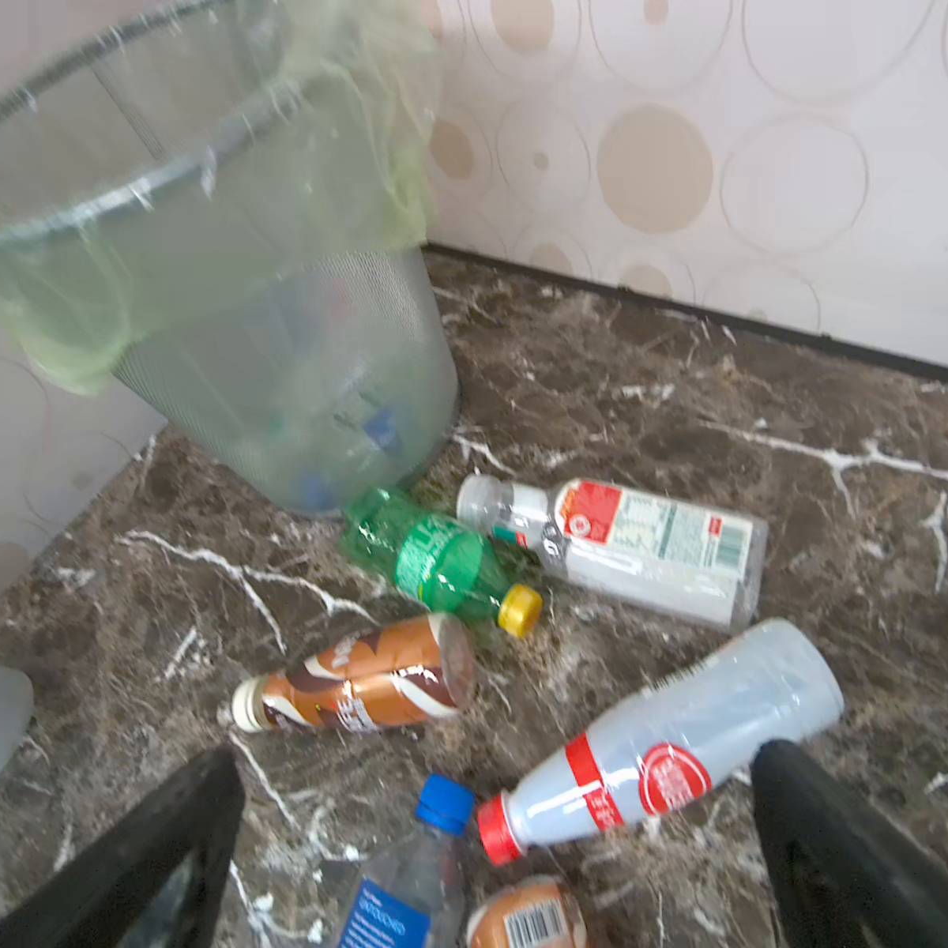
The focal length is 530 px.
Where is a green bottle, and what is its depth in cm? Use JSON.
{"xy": [410, 544], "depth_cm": 36.1}
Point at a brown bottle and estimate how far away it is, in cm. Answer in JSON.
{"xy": [394, 676], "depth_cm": 31.4}
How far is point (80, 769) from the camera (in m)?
0.395
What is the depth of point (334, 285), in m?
0.313
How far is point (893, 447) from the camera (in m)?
0.385
